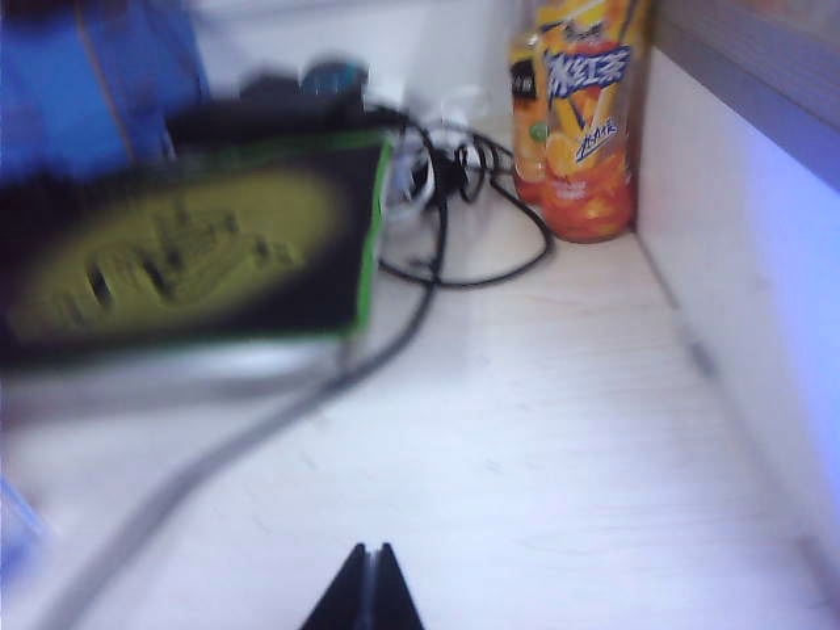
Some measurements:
Is the gripper currently to the right of the bottle at (x=591, y=49), so that it must move left?
(1) No
(2) Yes
1
Tell me how much farther the gripper must advance to line up with the bottle at (x=591, y=49).
(1) 7.2 centimeters
(2) 15.4 centimeters
(3) 3.4 centimeters
(4) 33.0 centimeters
4
